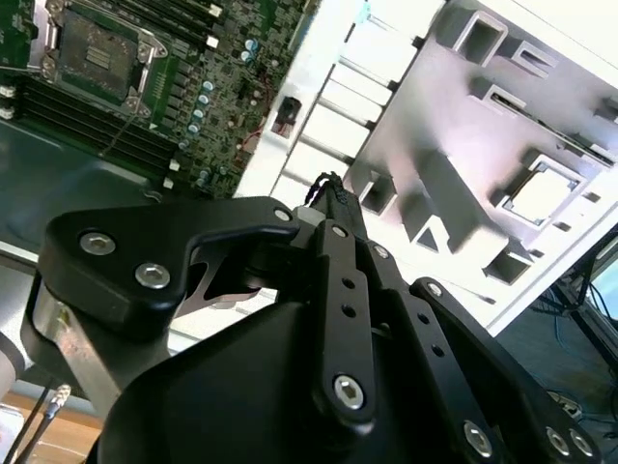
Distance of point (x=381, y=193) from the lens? 14.3 inches
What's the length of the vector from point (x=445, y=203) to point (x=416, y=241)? 2.9 inches
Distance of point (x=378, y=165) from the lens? 14.6 inches
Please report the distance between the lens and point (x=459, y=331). 4.2 inches
